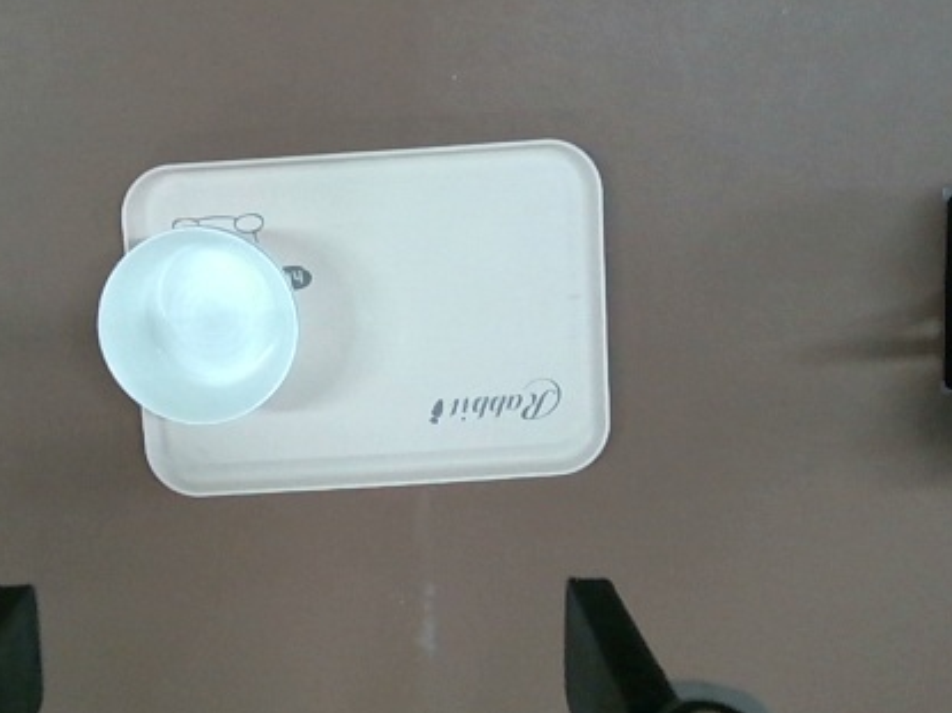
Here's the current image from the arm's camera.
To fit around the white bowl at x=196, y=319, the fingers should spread 11.9 centimeters.
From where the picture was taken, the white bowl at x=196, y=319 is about 56.9 centimeters away.
